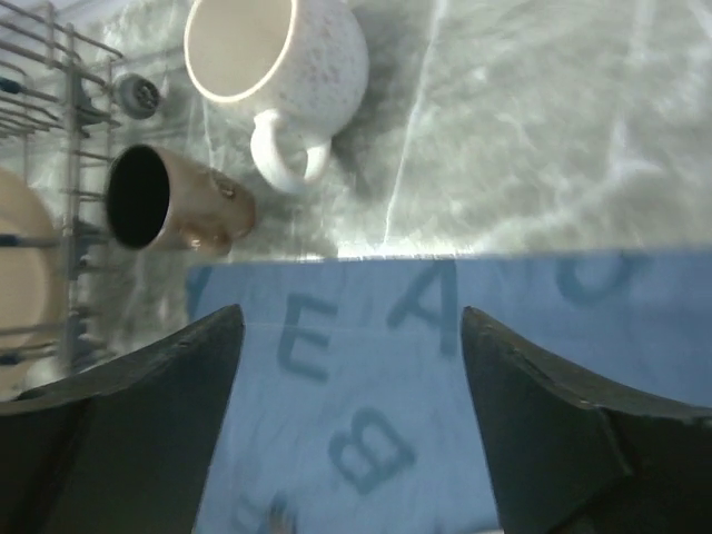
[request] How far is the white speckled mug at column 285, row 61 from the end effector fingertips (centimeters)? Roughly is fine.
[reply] 14 cm
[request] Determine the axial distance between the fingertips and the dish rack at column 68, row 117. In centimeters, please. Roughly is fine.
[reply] 20 cm
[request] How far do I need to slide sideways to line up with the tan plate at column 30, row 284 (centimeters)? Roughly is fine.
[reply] left by 26 cm
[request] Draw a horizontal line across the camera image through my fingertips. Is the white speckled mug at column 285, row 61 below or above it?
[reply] above
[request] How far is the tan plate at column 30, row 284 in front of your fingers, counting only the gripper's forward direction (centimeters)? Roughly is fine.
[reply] 12 cm
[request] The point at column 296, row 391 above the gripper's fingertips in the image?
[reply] no
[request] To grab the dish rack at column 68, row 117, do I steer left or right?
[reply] left
